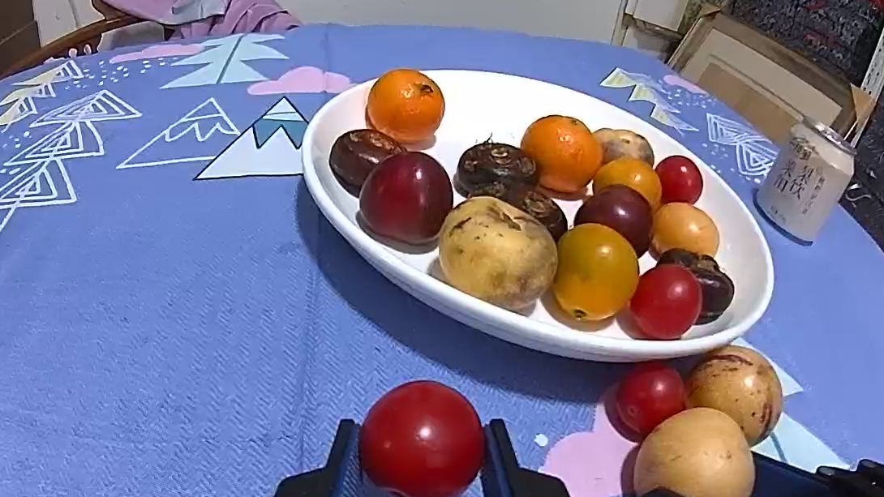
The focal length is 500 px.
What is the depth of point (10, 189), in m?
0.234
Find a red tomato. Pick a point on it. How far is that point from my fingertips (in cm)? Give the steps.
Where the fingertips would meet: at (419, 443), depth ≈ 13.1 cm
Red tomato: at (420, 435), depth ≈ 10.7 cm
Ahead = object depth - fingertip depth = 10.7 - 13.1 = -2.4 cm
Right of the fingertips ≈ 0.0 cm
Down from the fingertips ≈ -0.8 cm
Straight-line distance = √(ahead² + right² + down²) = √((-2.4)² + 0.0² + (-0.8)²) = 2.5 cm
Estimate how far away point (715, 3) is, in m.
1.175
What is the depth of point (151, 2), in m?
0.747
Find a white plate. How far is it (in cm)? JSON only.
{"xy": [483, 102], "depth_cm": 32.1}
